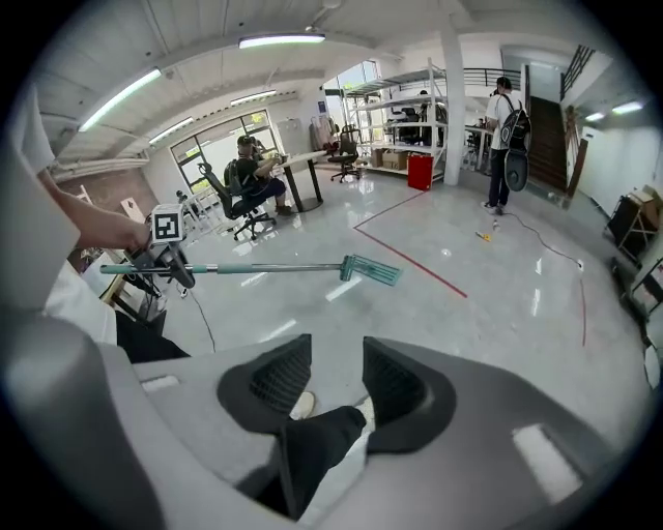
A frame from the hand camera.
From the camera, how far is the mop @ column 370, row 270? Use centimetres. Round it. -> 76 centimetres
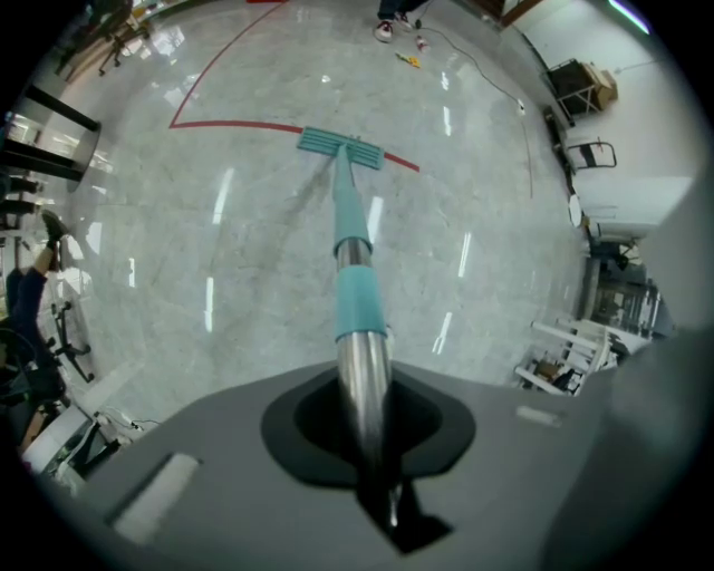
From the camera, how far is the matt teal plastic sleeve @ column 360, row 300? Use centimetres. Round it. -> 9 centimetres
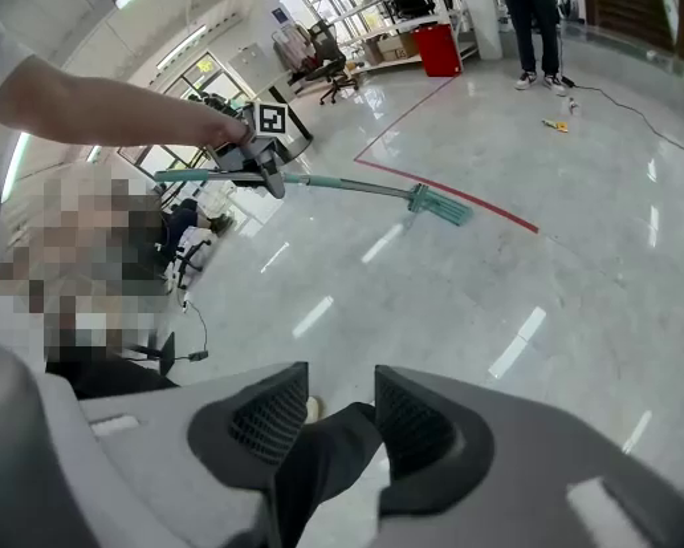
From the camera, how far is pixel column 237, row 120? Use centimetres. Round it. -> 28 centimetres
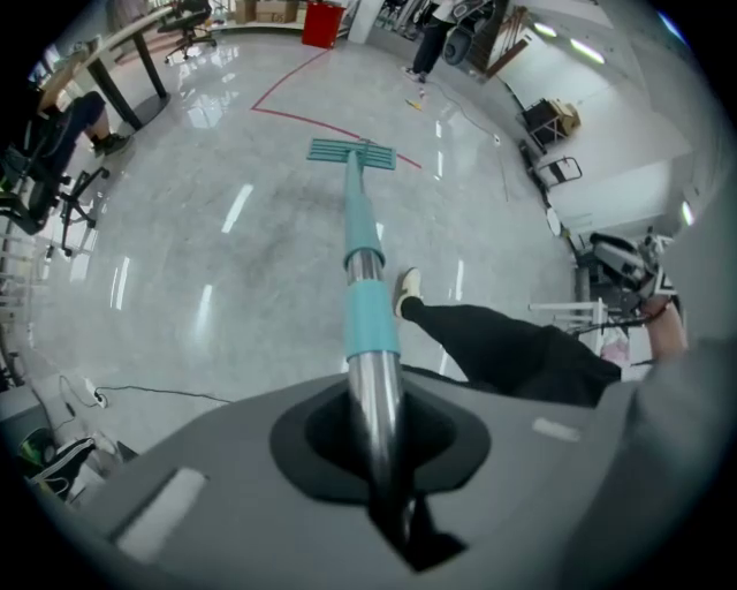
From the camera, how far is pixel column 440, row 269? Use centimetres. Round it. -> 98 centimetres
